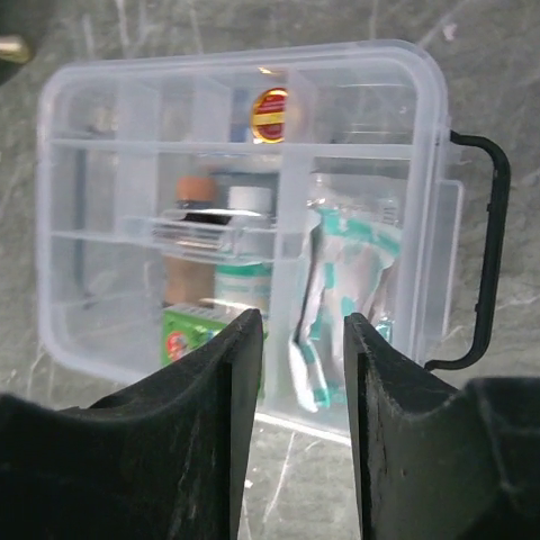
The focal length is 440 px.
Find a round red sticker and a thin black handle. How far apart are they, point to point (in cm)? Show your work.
Round red sticker: pixel (268, 111), depth: about 19.7 cm
Thin black handle: pixel (503, 171), depth: about 26.4 cm
Difference in the image plane: about 13.3 cm
Depth difference = 26.4 - 19.7 = 6.7 cm
Straight-line distance = sqrt(difference in the image plane^2 + depth difference^2) = sqrt(13.3^2 + 6.7^2) = 14.9 cm
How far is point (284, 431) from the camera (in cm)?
33.9
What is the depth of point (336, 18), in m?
0.298
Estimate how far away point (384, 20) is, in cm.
28.6
